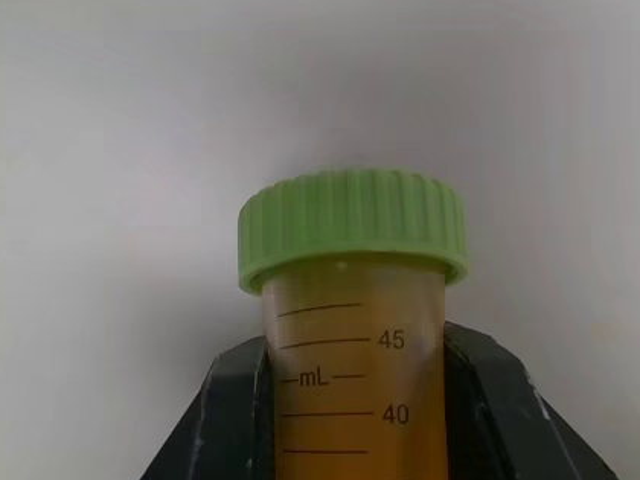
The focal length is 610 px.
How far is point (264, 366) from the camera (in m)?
0.086
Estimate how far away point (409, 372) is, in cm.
8.1
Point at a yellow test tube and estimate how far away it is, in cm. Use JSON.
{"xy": [351, 253], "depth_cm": 8.2}
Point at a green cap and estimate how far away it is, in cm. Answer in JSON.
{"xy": [351, 211], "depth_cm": 8.1}
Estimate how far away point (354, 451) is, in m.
0.080
